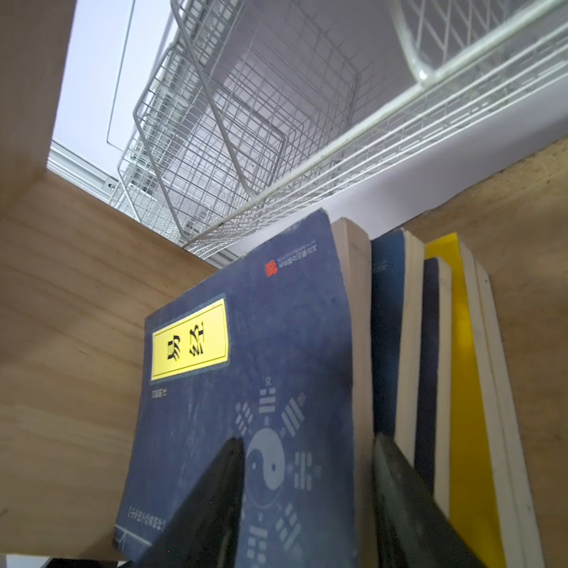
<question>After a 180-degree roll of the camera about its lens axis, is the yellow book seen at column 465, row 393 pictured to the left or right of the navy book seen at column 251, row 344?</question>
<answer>left</answer>
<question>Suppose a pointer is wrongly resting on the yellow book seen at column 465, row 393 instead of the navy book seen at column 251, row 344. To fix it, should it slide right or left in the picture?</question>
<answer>left</answer>
